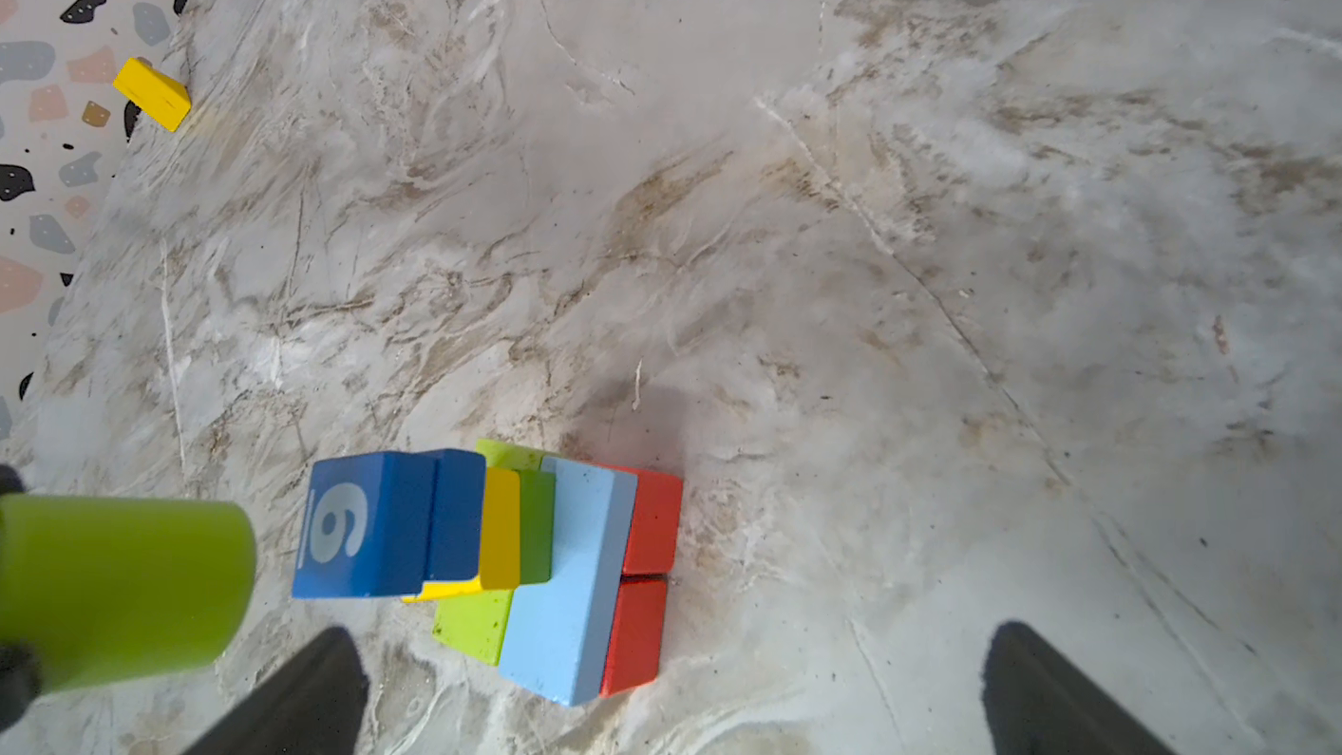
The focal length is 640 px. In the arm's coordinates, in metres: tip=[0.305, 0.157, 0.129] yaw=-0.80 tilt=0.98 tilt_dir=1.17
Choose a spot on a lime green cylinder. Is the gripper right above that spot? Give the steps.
Lime green cylinder: at (109, 581)
Where the gripper would land: (861, 623)
Error right in the picture ≈ -0.084 m
Error up in the picture ≈ 0.011 m
Picture right, in the arm's axes = (cos(yaw), sin(yaw)) = (cos(-0.80), sin(-0.80)) = (0.697, -0.717)
Picture up, in the arm's axes = (-sin(yaw), cos(yaw)) = (0.717, 0.697)
Move = error right · picture right + error up · picture up = -0.084 · (0.697, -0.717) + 0.011 · (0.717, 0.697) = (-0.051, 0.068) m
Target = tip + move = (0.305, 0.157) + (-0.051, 0.068) = (0.254, 0.225) m
Distance to move = √((-0.051)² + 0.068²) = 0.085 m
Lined up (within 0.02 m)? 0.085 ≥ 0.02, so no
